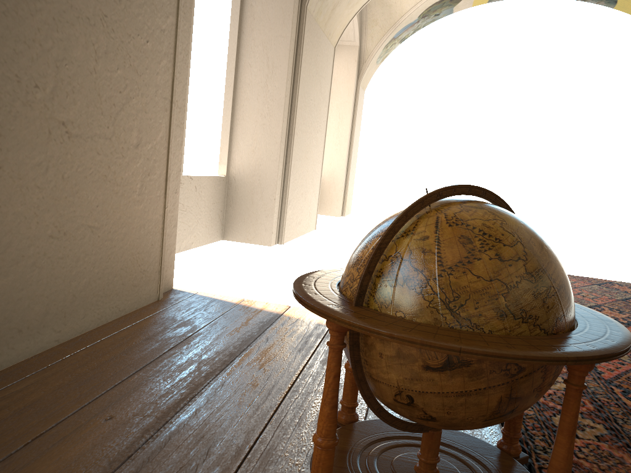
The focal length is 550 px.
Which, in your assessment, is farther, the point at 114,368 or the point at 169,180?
the point at 169,180

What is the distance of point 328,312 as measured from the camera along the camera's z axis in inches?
70.8

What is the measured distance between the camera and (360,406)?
3.43 metres

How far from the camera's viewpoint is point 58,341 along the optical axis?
3.92 metres

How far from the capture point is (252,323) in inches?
195

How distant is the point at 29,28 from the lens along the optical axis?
128 inches

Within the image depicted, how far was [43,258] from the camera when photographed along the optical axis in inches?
143

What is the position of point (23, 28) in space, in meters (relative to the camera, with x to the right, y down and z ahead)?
(-1.71, -1.29, 3.20)

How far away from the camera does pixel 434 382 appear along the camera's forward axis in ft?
5.95

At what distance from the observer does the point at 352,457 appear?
2.34 meters

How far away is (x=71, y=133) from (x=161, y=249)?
1760 millimetres

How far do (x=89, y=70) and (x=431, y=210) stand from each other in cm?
296

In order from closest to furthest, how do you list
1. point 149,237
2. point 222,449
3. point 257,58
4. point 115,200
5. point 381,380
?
point 381,380, point 222,449, point 115,200, point 149,237, point 257,58

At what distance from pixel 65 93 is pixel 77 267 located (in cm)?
124

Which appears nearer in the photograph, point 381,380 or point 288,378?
point 381,380

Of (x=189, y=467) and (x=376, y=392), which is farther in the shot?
(x=189, y=467)

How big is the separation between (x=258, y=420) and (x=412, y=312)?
1630 mm

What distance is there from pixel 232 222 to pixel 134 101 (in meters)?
5.28

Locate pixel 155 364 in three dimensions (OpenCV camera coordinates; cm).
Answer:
(-110, 80, 375)

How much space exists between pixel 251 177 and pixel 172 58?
15.0 ft

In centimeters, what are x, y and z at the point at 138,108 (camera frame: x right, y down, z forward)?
(-148, -117, 457)

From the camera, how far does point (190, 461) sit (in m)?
2.61

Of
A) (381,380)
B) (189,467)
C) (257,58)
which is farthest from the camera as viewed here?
(257,58)
